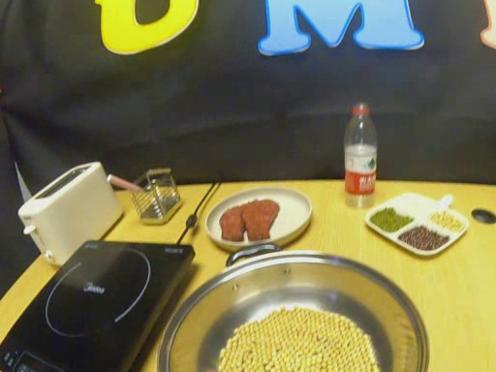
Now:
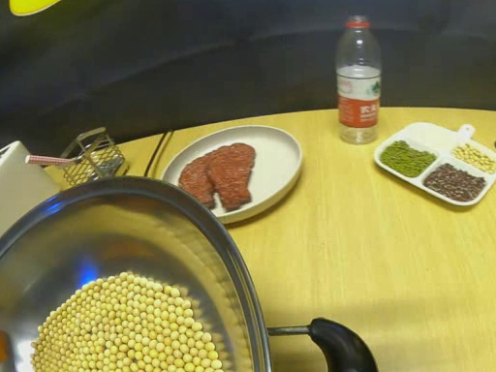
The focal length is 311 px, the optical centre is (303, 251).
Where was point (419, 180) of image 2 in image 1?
[395, 235]
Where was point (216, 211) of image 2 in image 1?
[243, 243]
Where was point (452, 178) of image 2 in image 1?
[423, 236]
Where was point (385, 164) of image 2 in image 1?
[372, 223]
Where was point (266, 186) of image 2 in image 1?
[282, 230]
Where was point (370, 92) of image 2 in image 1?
[367, 166]
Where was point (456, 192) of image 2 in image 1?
[422, 245]
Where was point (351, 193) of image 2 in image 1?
[342, 242]
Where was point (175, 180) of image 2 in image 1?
[217, 220]
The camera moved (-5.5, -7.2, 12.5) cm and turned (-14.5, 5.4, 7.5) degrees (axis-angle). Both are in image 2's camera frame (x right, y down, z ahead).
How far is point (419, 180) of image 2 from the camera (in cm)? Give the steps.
Match in image 1: (395, 235)
Lens distortion: too large to triangulate
Estimated depth ≈ 35.9 cm
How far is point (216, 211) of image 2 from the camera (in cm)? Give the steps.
Match in image 1: (243, 243)
Lens distortion: too large to triangulate
Estimated depth ≈ 39.5 cm
